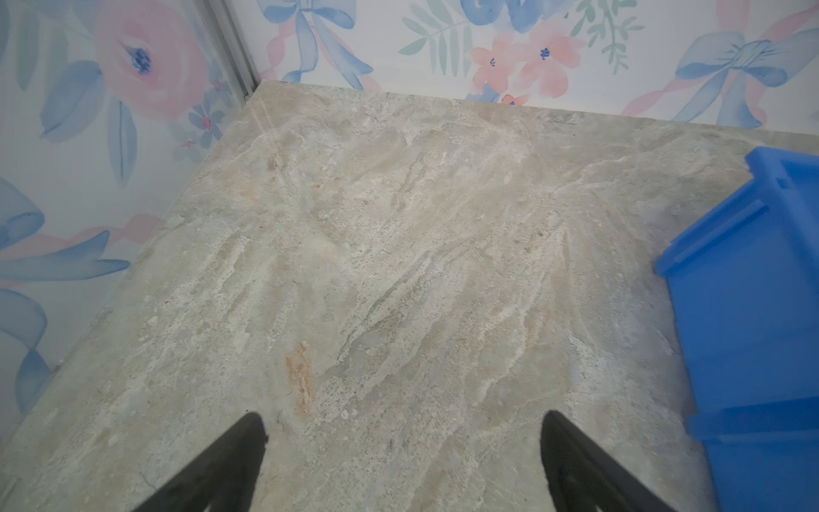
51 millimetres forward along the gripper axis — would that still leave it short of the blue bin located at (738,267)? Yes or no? Yes.
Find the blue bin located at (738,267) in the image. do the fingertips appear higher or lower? The fingertips are lower in the image.
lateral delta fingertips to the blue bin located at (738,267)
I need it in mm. That's 248 millimetres right.
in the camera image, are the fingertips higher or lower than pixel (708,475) The fingertips are higher in the camera image.
